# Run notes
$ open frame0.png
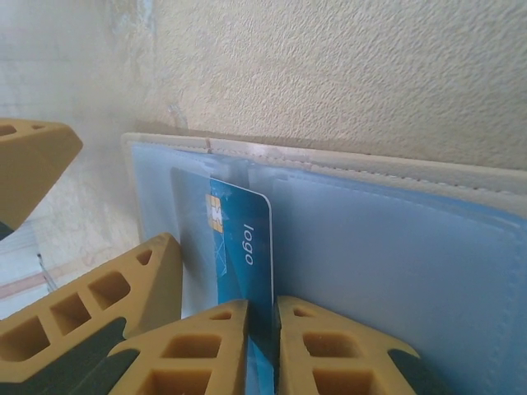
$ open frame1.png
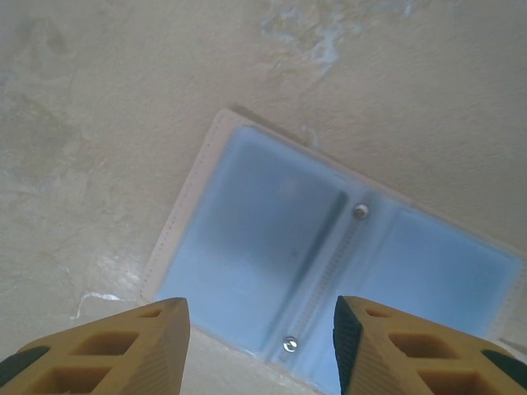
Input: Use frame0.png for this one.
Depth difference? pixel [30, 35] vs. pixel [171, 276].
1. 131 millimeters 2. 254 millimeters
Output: 1
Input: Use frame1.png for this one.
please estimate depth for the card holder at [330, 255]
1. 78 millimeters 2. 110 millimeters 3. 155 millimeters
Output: 3
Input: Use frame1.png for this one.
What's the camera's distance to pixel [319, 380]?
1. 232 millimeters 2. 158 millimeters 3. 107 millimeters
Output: 2
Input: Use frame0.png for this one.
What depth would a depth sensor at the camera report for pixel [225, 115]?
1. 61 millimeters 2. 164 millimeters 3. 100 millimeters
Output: 3
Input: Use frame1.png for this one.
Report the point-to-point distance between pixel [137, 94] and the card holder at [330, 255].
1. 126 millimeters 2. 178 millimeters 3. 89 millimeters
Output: 1
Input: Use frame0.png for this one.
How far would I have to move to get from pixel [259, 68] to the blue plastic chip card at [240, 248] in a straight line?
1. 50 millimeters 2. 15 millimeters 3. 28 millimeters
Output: 1
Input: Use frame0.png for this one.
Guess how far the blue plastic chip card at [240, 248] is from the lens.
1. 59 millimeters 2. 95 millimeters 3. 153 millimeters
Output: 2
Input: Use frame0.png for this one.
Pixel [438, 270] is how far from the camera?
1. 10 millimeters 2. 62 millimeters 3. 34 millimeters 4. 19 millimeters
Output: 2
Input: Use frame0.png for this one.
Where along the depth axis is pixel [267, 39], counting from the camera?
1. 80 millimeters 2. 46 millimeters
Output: 1
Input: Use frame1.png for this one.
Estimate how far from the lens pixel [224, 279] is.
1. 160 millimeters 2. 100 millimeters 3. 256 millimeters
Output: 1
